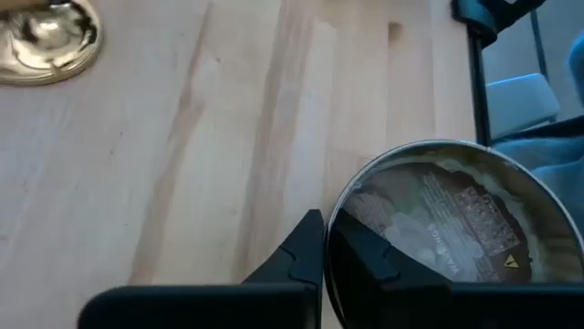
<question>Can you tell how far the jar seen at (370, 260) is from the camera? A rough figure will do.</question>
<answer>Around 7 cm</answer>
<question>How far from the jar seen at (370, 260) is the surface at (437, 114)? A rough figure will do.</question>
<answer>Around 21 cm</answer>
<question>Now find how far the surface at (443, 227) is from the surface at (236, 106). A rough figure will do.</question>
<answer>Around 13 cm</answer>
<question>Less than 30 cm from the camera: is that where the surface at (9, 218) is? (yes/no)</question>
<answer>Yes</answer>
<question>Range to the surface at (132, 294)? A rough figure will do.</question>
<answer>Around 4 cm</answer>
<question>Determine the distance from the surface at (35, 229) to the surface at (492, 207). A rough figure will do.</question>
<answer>Around 20 cm</answer>
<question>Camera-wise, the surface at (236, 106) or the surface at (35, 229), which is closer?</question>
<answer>The surface at (35, 229)</answer>
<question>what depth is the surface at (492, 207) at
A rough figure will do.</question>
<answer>Around 12 cm</answer>
